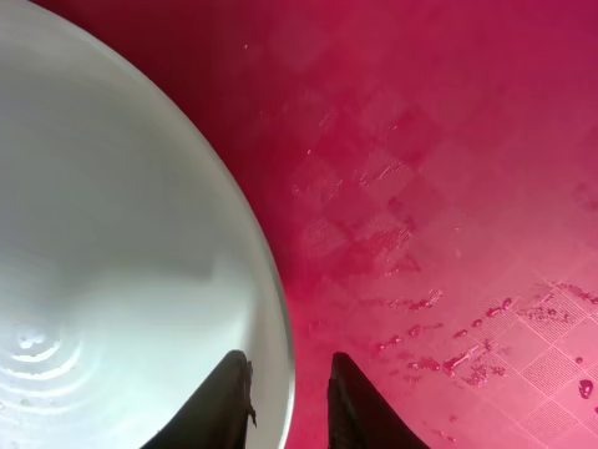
estimated depth of pixel (64, 211) (millimetres): 116
more remote of pixel (59, 307) and pixel (563, 94): pixel (59, 307)
direct distance pixel (552, 104)–pixel (440, 178) (millimetres): 32
pixel (552, 104) or pixel (557, 407) farther away: pixel (557, 407)
pixel (143, 251) depth (from camera) (millimetres): 117
